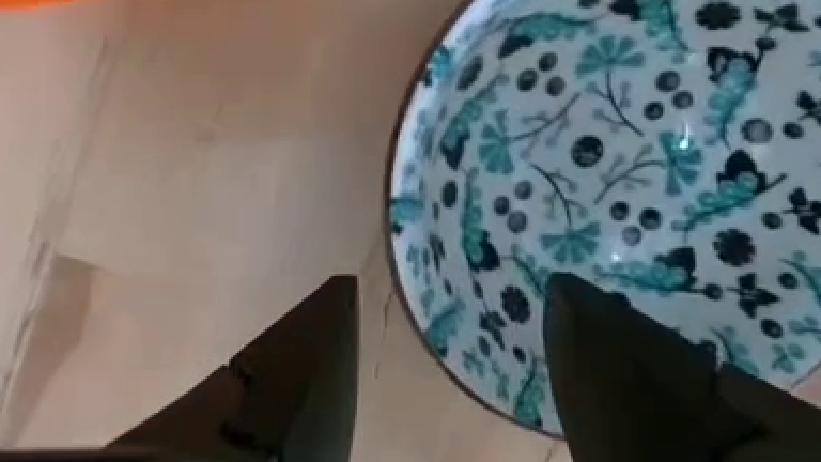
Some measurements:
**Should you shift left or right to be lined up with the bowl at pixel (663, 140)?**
right

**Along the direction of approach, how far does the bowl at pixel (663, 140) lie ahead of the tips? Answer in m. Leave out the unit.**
0.088

